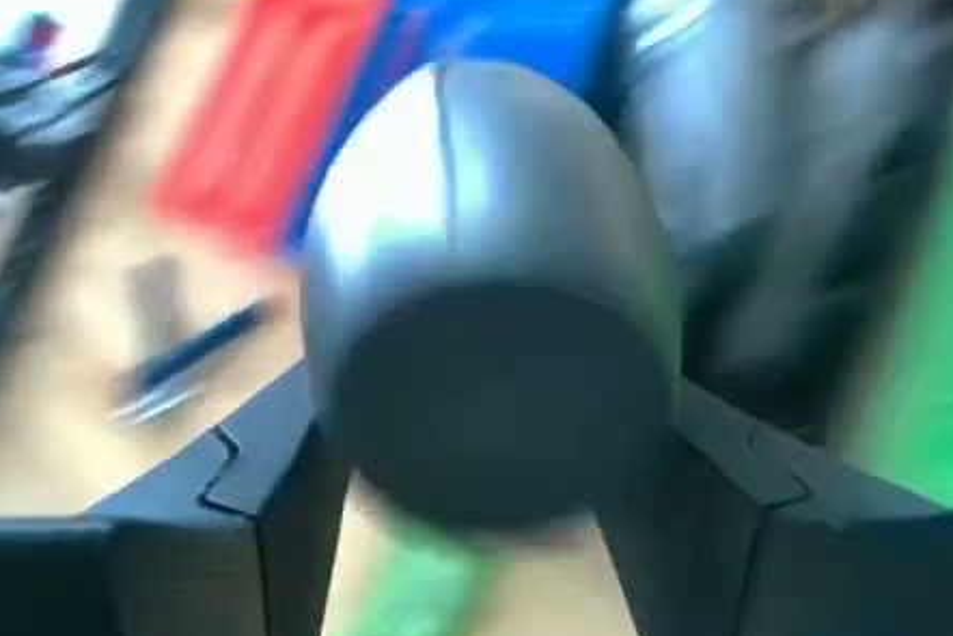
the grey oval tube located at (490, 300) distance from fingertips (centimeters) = 5.1
